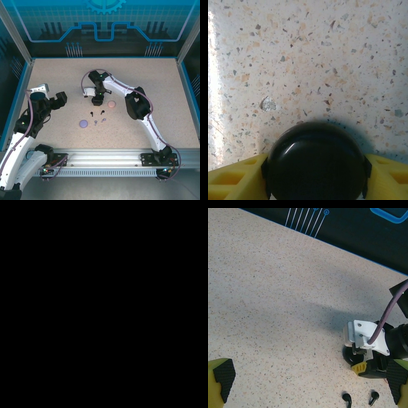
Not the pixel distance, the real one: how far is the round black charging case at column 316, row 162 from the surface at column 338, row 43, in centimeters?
Looks like 5.9 cm.
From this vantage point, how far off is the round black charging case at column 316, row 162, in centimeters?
It's 7.3 cm away.
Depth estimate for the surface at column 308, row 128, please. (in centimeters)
The camera is 7.7 cm from the surface at column 308, row 128.
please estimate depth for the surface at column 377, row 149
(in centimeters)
Somewhere near 9.1 cm.
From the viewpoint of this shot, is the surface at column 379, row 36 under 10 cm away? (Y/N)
Y.
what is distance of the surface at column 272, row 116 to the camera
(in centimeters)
9.0 cm from the camera.
